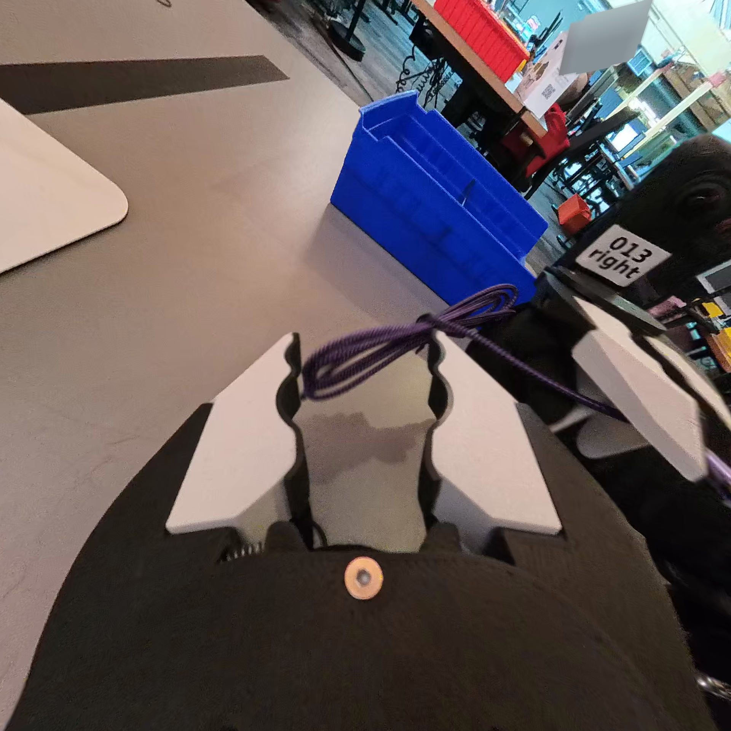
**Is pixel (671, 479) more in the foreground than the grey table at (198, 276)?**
No

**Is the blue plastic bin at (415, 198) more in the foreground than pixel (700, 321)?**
Yes

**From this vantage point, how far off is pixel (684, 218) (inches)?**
7 in

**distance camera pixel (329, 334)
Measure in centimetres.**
29 cm

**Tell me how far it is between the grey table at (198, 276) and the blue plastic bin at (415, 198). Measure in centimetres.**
23 cm

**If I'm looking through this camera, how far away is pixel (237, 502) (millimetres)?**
64 mm

